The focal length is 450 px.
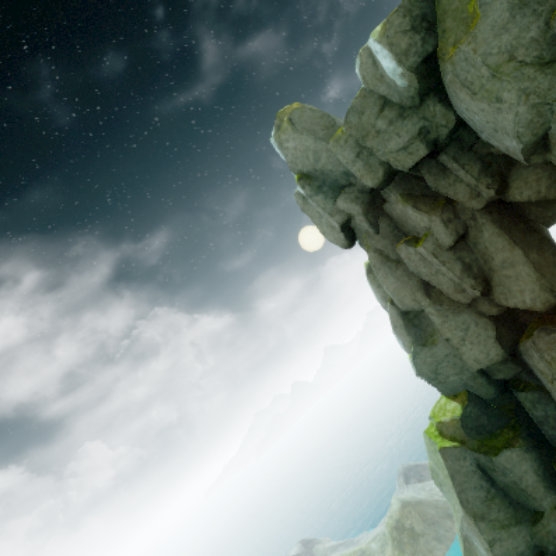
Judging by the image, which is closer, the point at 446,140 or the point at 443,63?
the point at 443,63

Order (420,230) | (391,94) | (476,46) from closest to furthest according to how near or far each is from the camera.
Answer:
1. (476,46)
2. (391,94)
3. (420,230)

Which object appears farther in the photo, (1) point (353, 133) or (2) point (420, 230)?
(2) point (420, 230)

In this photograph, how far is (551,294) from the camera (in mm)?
13727

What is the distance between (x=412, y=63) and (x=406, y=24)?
912mm

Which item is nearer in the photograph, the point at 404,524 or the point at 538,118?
the point at 538,118

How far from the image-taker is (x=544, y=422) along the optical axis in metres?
15.6

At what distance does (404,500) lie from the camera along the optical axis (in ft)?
156

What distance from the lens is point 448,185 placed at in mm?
13828

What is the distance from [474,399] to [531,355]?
3489 millimetres

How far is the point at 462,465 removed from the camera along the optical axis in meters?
16.1

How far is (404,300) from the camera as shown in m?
17.4

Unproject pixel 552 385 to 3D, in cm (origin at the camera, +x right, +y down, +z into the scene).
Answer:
(980, 381, 1439)

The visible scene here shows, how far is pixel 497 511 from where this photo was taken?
50.5ft

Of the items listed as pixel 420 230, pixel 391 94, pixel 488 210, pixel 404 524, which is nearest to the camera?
pixel 391 94

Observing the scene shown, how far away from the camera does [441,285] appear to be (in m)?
15.9

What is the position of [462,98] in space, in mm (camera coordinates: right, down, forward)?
(4478, -4243, 10400)

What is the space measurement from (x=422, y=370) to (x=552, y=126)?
1160 centimetres

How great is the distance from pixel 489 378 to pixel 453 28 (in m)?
12.9

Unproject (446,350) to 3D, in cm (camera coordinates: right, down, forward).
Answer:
(691, 295, 1713)

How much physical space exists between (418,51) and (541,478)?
1482cm

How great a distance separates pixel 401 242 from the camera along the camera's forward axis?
16242 millimetres

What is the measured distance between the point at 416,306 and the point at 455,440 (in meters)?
5.71
